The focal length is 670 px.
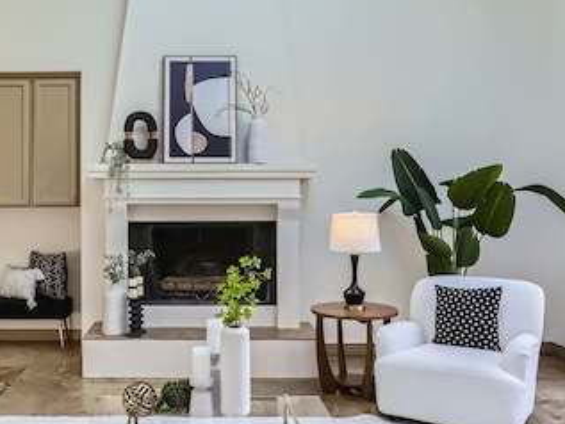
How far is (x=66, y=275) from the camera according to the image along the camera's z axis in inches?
249

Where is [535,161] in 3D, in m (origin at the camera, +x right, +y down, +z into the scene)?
(2.23, -0.46, 6.22)

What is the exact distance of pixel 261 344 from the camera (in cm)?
527

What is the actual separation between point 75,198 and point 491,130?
150 inches

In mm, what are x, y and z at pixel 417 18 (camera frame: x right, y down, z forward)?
(1201, -1742, 6122)

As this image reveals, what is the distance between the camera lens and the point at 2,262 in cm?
640

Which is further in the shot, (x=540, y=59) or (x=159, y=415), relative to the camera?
(x=540, y=59)

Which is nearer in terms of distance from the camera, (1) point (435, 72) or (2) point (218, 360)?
(2) point (218, 360)

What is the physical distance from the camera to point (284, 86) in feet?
19.2

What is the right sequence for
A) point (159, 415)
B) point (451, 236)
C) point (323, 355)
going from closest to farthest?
1. point (159, 415)
2. point (323, 355)
3. point (451, 236)

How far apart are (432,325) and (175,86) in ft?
9.33

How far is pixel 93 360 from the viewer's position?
16.9 ft

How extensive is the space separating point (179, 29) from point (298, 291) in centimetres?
250

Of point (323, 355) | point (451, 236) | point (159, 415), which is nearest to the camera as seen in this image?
point (159, 415)

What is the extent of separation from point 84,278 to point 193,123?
165cm

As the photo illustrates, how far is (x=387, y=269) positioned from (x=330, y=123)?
4.62ft

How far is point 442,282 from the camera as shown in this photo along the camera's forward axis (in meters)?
4.72

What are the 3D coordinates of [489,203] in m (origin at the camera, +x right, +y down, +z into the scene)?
(1.54, -0.06, 5.22)

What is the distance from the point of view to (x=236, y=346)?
3.15 metres

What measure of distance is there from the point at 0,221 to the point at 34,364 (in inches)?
65.4

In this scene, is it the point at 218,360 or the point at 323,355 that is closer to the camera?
the point at 218,360

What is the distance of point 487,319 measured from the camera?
4461mm

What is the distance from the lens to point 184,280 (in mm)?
5906
